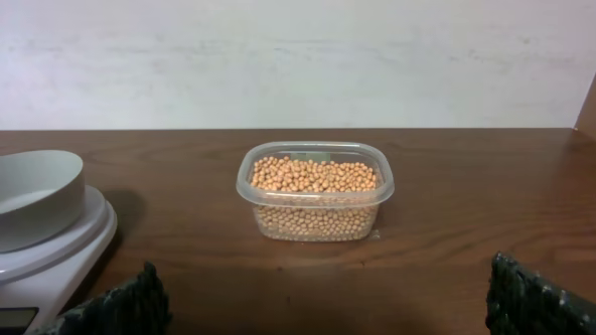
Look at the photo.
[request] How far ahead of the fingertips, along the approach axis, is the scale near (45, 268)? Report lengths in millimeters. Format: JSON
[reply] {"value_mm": 146}
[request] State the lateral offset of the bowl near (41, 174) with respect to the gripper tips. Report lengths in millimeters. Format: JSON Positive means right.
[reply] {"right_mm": -278}
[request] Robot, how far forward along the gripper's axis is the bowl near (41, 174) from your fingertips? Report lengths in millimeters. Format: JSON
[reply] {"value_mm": 221}
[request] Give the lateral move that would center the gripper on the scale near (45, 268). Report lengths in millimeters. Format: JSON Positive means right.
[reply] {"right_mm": -234}
